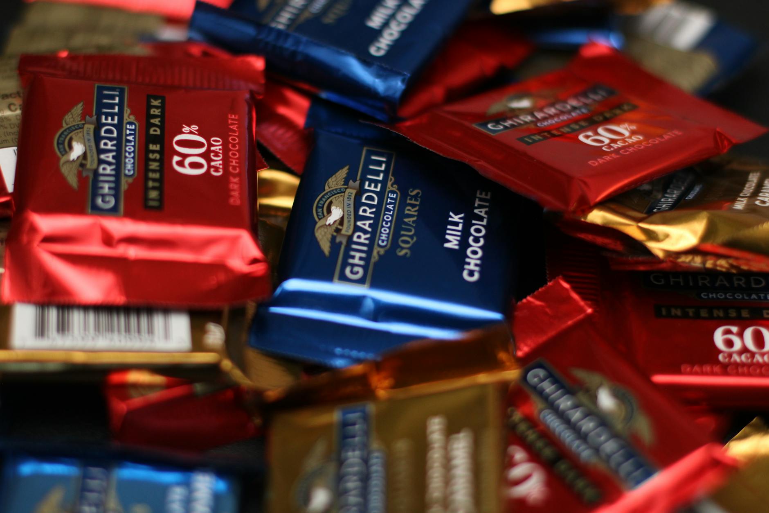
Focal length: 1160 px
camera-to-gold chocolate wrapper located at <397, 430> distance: 23 centimeters
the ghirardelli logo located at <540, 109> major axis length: 4 centimeters
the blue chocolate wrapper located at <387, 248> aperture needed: 6 centimeters
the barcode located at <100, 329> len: 4 centimeters
